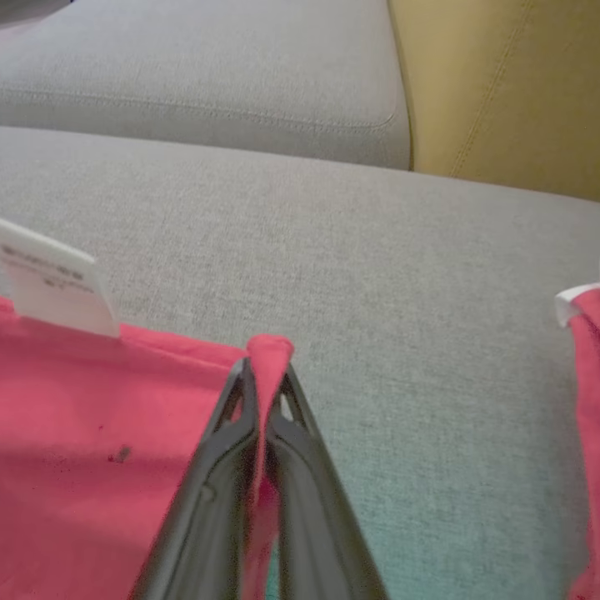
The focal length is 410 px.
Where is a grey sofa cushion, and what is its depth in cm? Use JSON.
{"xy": [263, 76], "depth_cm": 46.4}
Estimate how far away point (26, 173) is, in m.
0.265
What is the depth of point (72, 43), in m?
0.494
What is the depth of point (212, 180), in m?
0.272
